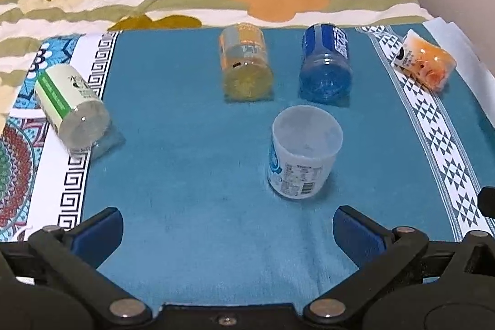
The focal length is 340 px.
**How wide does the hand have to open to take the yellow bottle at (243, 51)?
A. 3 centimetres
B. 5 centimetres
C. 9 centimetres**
B. 5 centimetres

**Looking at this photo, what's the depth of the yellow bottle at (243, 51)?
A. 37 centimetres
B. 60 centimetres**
A. 37 centimetres

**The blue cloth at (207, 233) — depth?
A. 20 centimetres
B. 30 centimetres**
B. 30 centimetres

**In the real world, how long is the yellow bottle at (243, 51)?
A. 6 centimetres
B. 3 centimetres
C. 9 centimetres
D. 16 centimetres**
C. 9 centimetres

